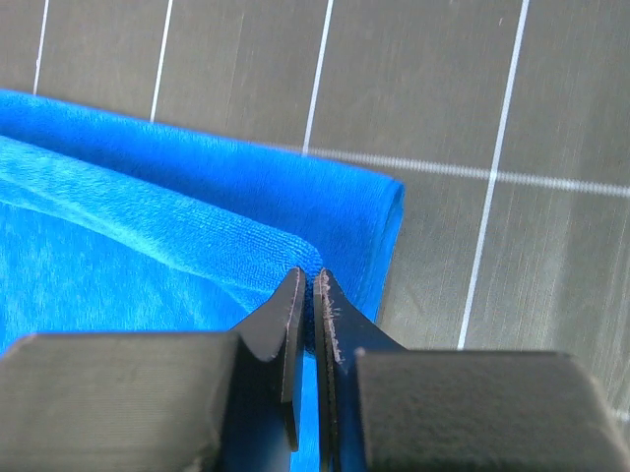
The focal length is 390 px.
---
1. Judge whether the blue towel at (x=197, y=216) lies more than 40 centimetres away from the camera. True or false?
False.
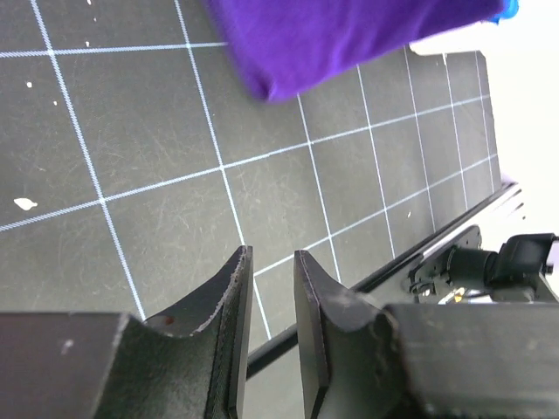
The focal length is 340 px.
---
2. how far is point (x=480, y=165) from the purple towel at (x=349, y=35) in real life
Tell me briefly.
Just about 37.8 centimetres.
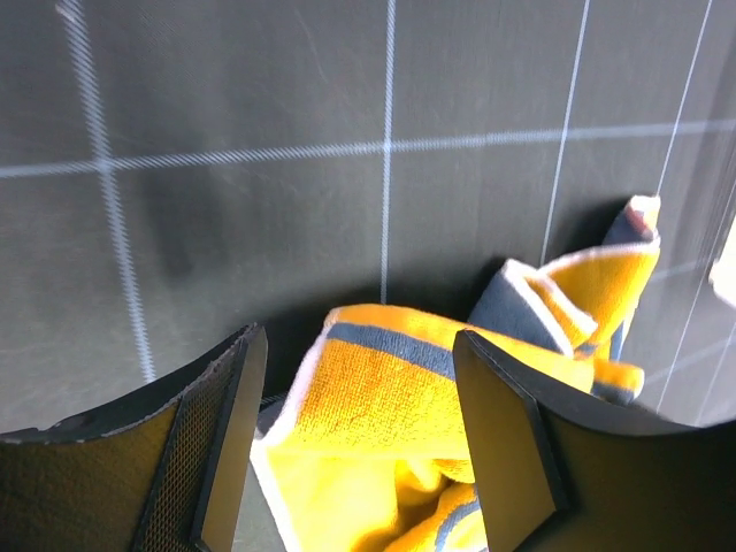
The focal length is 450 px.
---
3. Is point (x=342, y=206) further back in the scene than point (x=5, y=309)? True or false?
True.
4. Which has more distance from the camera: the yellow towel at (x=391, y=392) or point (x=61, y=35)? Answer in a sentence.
That's the yellow towel at (x=391, y=392).
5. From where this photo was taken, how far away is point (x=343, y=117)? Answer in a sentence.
Its depth is about 17.5 centimetres.
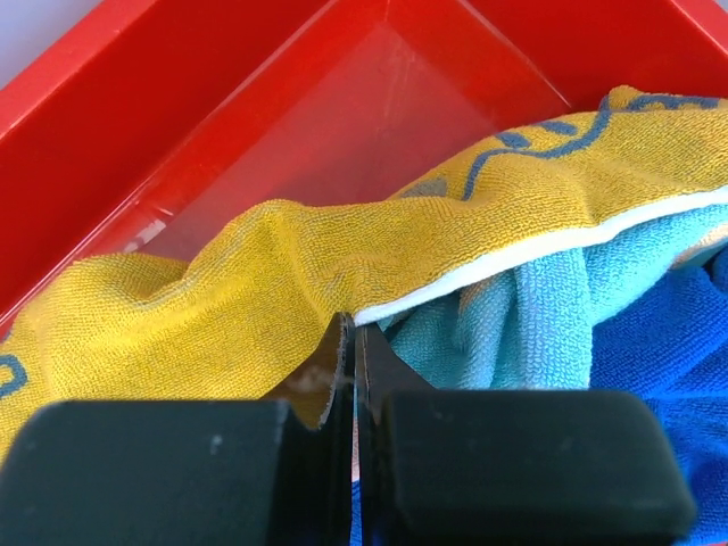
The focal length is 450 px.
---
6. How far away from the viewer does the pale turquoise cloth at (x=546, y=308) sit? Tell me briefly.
Roughly 13.3 centimetres.
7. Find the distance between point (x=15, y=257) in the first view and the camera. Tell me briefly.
26.0 centimetres.
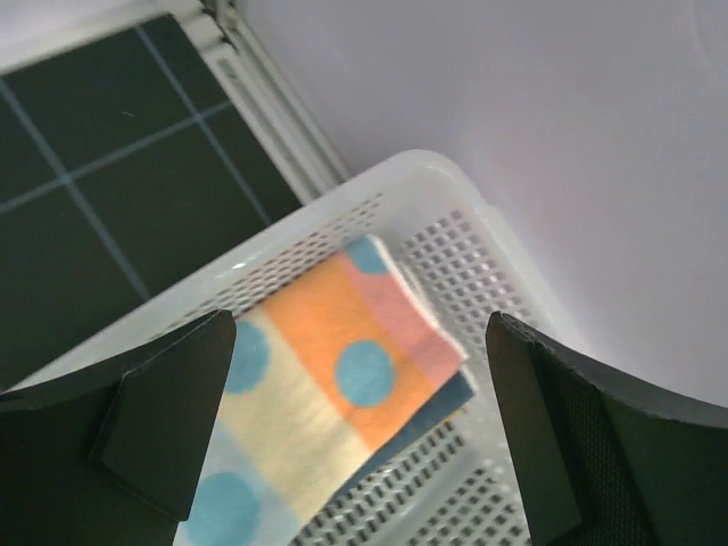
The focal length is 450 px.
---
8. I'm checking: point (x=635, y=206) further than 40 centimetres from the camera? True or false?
False.
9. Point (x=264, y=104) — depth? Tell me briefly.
Looks like 37.2 centimetres.
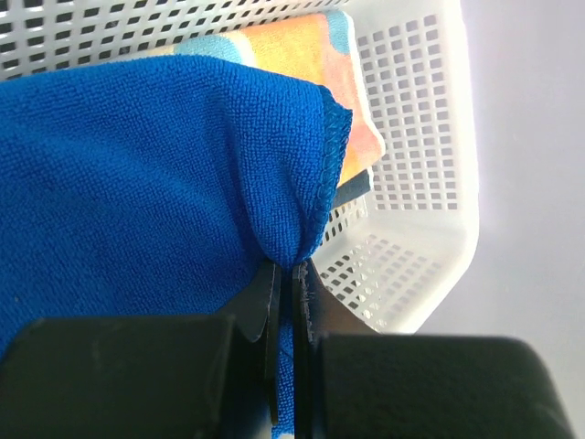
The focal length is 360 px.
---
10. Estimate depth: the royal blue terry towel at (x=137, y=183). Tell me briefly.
Roughly 12.4 centimetres.
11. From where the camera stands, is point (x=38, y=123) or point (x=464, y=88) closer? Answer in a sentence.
The nearer one is point (x=38, y=123).
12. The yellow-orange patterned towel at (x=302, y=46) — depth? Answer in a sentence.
It's roughly 24.6 centimetres from the lens.
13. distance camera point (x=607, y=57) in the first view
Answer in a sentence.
It's 18.8 centimetres away.
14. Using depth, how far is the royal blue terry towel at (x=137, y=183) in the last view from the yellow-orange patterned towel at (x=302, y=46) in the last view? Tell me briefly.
Straight line: 17.4 centimetres.
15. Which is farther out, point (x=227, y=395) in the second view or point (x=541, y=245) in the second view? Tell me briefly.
Farther: point (x=541, y=245) in the second view
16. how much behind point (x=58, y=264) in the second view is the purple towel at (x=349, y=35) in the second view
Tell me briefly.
14.1 centimetres.
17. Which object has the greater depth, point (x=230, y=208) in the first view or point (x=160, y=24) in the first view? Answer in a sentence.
I'd go with point (x=160, y=24) in the first view.
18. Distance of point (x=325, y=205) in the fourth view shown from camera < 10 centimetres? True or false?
False.
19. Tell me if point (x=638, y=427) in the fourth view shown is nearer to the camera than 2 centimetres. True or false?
False.
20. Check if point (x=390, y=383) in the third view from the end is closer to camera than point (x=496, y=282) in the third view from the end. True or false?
True.
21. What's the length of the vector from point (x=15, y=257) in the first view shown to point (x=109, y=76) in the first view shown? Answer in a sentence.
That's roughly 14.0 centimetres.
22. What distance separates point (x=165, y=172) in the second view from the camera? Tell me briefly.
Looks like 28.4 centimetres.
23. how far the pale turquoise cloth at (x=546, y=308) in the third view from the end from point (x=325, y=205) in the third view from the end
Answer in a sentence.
They're about 13.0 centimetres apart.
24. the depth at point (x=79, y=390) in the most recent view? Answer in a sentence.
I'd estimate 3.0 centimetres.
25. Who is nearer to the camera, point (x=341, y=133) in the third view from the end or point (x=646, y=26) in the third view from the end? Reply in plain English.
Looks like point (x=646, y=26) in the third view from the end.
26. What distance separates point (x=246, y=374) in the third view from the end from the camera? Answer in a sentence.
The camera is 17.6 centimetres from point (x=246, y=374) in the third view from the end.
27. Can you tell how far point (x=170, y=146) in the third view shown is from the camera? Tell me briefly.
Roughly 14.9 centimetres.
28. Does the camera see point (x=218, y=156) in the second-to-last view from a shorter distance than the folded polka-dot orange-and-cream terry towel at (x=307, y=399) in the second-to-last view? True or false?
False.
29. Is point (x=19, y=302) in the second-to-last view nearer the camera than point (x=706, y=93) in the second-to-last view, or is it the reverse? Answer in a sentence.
Point (x=706, y=93) in the second-to-last view is closer to the camera.
